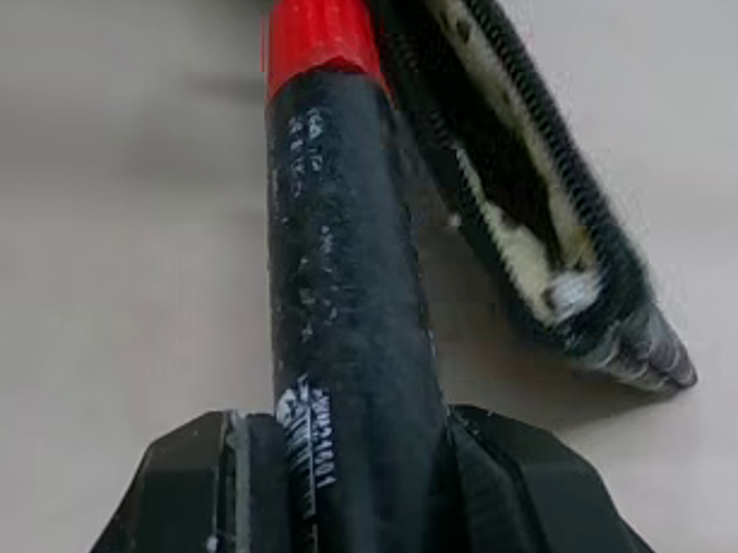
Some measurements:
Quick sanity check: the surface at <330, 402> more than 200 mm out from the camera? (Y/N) N.
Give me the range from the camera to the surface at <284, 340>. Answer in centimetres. About 10.5 cm.
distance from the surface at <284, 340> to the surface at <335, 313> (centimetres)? About 0.7 cm.
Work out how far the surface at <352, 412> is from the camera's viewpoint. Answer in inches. About 3.5 in.
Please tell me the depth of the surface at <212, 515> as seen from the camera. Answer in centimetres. About 7.1 cm.
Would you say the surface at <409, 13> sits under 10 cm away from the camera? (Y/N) N.
